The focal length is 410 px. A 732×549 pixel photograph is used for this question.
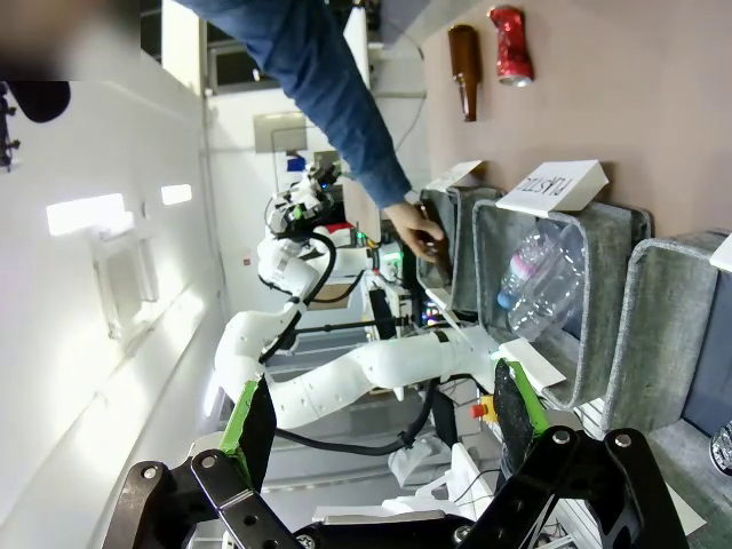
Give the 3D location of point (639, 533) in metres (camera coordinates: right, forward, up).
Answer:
(0.056, 0.060, -0.051)

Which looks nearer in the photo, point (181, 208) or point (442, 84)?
point (442, 84)

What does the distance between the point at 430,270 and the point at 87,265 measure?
2185mm

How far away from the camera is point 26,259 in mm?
1564

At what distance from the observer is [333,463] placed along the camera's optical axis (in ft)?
12.293

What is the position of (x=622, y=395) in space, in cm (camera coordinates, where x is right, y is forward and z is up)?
(25.0, 34.1, -11.0)

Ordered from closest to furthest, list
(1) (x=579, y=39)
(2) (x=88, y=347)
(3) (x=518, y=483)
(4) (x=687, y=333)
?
(3) (x=518, y=483)
(4) (x=687, y=333)
(1) (x=579, y=39)
(2) (x=88, y=347)

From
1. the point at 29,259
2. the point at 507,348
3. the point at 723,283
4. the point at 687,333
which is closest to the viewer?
the point at 723,283

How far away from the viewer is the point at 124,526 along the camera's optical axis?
0.232 feet

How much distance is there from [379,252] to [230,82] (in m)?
4.332

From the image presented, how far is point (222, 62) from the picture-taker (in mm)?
4880

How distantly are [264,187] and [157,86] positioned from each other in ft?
7.171

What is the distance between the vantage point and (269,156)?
17.377 ft

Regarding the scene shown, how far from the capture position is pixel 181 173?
4.006m

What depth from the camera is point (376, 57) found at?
6.622ft

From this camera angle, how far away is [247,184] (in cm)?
529.9

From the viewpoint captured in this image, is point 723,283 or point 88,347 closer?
point 723,283

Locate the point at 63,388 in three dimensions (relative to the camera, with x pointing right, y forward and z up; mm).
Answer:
(-1582, 1718, -557)

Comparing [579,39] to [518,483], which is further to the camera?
[579,39]

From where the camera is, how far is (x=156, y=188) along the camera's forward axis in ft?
10.869

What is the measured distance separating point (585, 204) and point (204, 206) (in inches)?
193.28

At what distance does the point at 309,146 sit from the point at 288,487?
4.152 m

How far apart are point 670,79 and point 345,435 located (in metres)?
4.370
